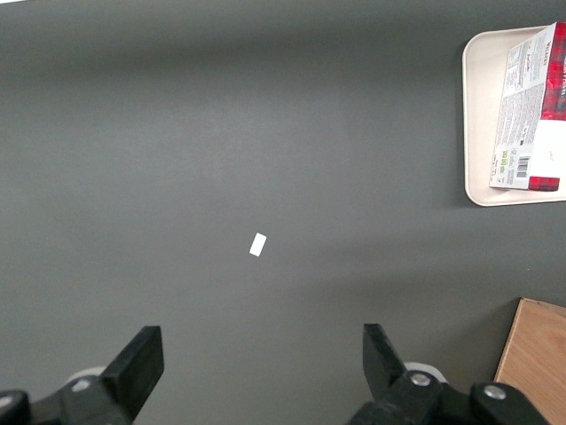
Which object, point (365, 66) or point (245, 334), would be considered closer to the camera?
point (365, 66)

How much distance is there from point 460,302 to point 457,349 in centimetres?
8.6

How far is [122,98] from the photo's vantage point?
1.824 ft

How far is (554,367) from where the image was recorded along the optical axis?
49.0 centimetres

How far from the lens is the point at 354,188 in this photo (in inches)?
21.99

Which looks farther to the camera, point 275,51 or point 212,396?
point 212,396

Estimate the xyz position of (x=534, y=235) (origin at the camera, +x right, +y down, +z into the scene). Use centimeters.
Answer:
(41.0, 3.8, 55.3)

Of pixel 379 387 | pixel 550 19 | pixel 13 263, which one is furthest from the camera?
pixel 13 263

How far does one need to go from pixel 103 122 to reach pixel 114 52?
0.111 metres

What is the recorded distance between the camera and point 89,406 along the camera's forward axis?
88mm

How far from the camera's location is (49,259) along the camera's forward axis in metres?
0.594

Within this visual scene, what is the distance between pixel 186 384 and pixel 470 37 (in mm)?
747

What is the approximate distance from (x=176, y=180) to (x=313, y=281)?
11.24 inches

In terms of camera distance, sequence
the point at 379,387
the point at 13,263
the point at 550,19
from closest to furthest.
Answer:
the point at 379,387, the point at 550,19, the point at 13,263

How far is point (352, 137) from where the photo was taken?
1.801 feet

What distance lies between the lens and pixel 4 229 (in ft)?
1.913

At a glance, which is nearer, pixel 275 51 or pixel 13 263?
pixel 275 51

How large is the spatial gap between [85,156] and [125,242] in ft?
0.513

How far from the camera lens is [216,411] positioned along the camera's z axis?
62.7 cm

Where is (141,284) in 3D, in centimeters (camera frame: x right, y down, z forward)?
(-24.6, 12.5, 59.6)

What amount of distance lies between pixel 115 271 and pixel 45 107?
0.950 ft

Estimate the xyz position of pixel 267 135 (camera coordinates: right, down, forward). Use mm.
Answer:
(-25, -124, 556)

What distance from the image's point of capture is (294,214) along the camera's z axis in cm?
56.8
